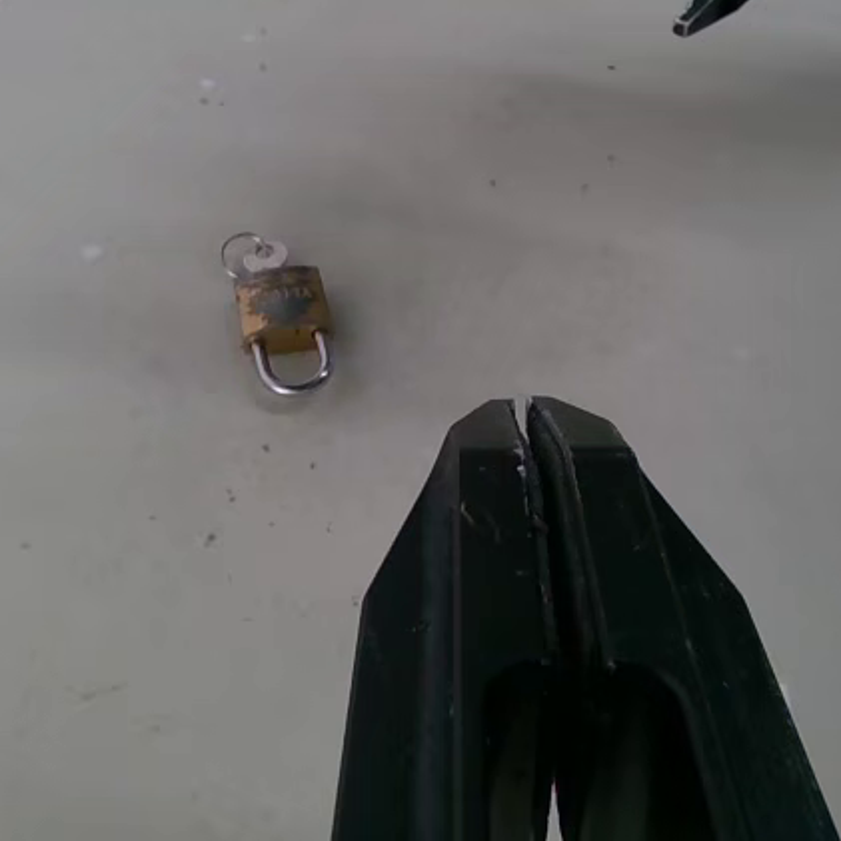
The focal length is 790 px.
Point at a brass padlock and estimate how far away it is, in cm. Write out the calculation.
Pixel: (280, 300)
Opposite edges: (241, 320), (324, 300)
Apparent span = sqrt((324 - 241)^2 + (320 - 300)^2) = 85 px
True span: about 2.2 cm
Distance from the camera = focal length * true span / apparent span = 790 * 2.2 / 85 = 20.4 cm
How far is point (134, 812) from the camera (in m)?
0.137
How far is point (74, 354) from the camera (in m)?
0.201
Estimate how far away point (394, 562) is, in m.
0.071
